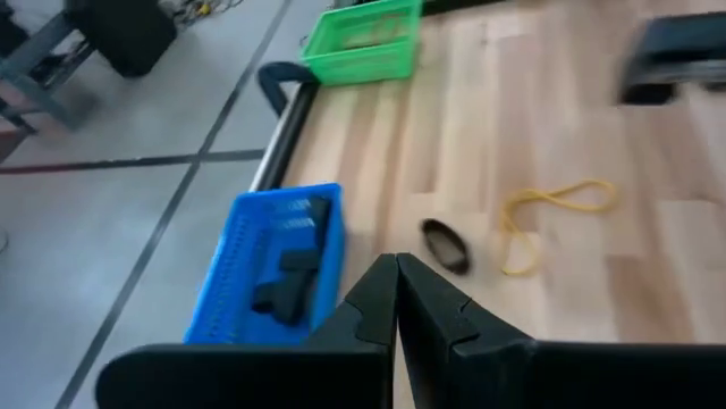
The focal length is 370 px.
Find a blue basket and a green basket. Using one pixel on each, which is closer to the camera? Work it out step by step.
Blue basket: at (268, 228), depth ≈ 38.4 cm
Green basket: at (359, 50), depth ≈ 45.3 cm
Compare the depths: 38.4 < 45.3
Closer to the camera: blue basket
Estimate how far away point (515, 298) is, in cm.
28.4
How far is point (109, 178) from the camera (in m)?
2.254
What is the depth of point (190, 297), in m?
1.522
